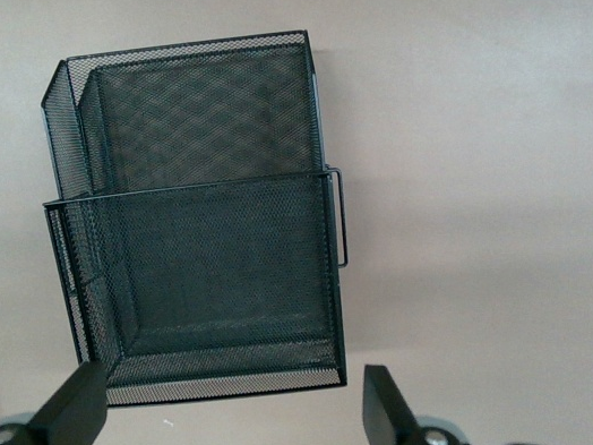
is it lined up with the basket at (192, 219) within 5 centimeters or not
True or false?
false
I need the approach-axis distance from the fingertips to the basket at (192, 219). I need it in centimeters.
about 36.3 centimeters
